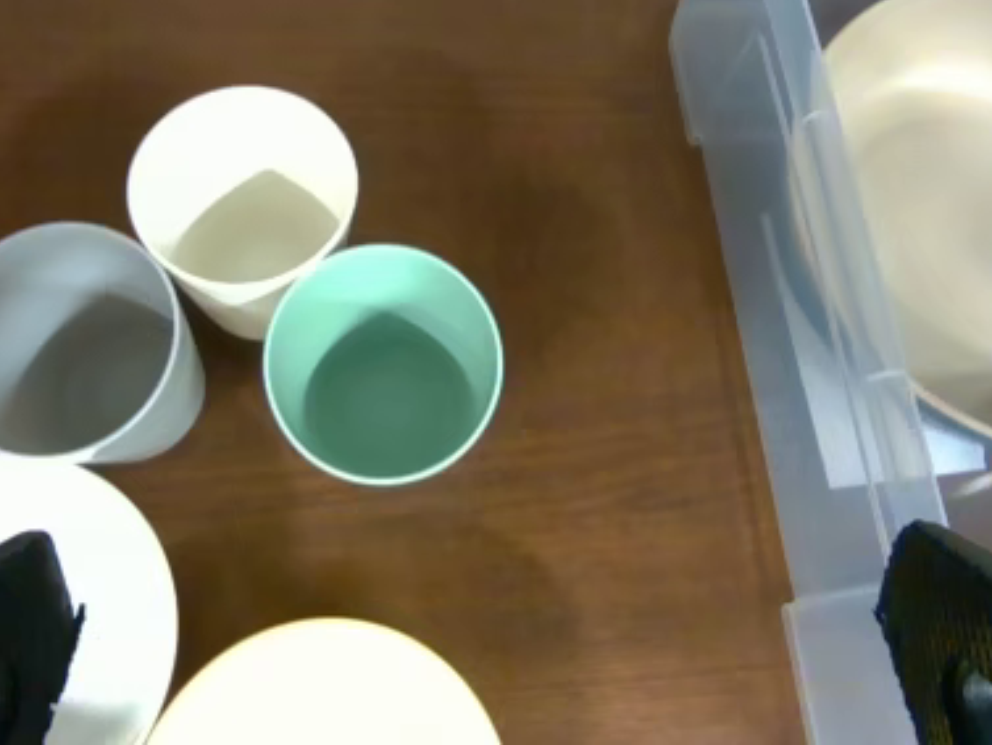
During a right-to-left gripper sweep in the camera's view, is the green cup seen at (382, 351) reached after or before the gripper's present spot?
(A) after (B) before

(A)

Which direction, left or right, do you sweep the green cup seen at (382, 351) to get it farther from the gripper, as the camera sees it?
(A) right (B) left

(B)

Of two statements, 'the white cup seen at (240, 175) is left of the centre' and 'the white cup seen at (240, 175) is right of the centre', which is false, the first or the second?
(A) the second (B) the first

(A)

